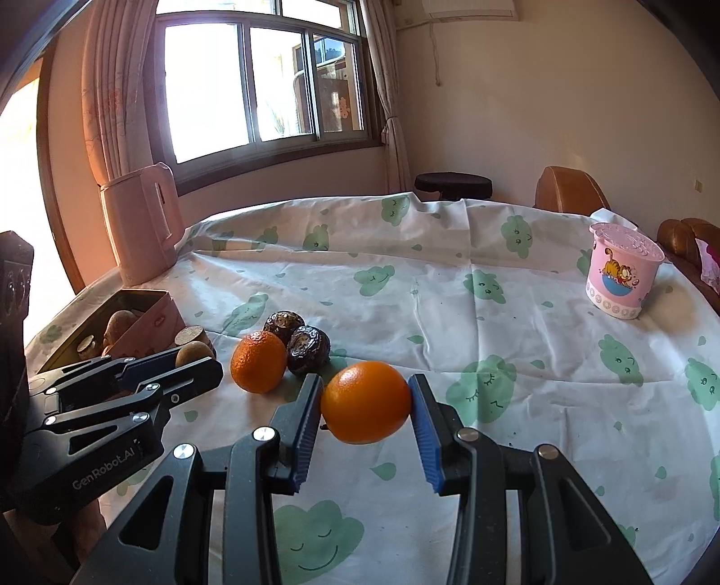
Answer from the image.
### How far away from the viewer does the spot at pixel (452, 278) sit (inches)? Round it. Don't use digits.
Twelve inches.

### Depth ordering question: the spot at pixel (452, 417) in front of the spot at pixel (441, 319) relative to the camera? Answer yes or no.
Yes.

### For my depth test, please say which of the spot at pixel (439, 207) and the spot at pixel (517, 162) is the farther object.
The spot at pixel (517, 162).

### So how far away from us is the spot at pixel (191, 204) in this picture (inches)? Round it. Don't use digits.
Forty-one inches.

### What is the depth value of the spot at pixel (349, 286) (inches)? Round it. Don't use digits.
Twelve inches.

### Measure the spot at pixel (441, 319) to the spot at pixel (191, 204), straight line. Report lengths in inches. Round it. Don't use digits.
Fifty-one inches.

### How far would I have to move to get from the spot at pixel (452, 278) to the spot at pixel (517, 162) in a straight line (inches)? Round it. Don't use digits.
Eighty-seven inches.

